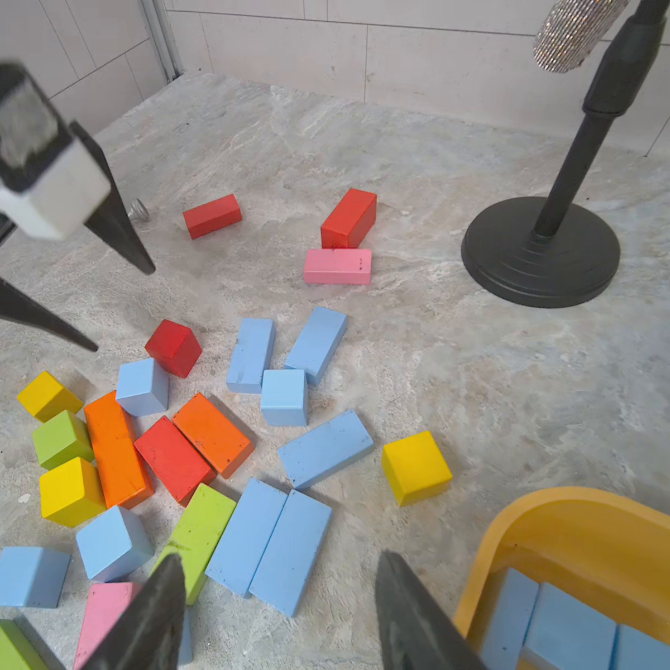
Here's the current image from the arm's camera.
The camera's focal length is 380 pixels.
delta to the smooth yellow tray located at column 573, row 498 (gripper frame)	0.13 m right; 0.04 m down; 0.06 m forward
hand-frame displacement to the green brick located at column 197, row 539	0.05 m left; 0.12 m down; 0.10 m forward
